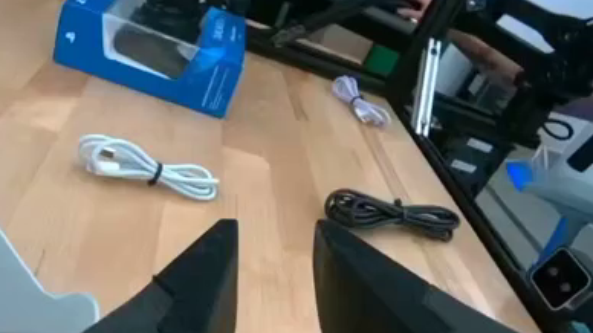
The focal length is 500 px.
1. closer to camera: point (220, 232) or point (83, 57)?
point (220, 232)
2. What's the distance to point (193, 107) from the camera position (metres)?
roughly 0.53m
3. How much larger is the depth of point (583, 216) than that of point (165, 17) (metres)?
roughly 0.49m
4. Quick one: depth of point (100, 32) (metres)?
roughly 0.48m
